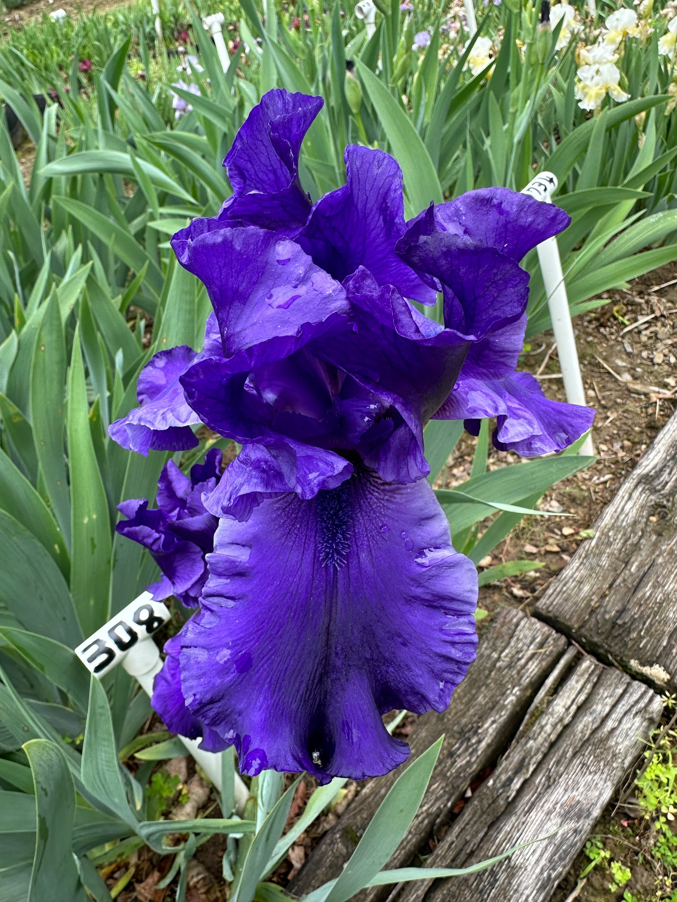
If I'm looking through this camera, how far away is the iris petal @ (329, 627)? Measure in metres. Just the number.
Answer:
0.229
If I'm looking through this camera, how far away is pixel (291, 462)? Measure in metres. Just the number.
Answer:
0.226
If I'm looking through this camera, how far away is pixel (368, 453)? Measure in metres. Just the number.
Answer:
0.247
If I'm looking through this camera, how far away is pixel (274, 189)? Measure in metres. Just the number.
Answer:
0.242
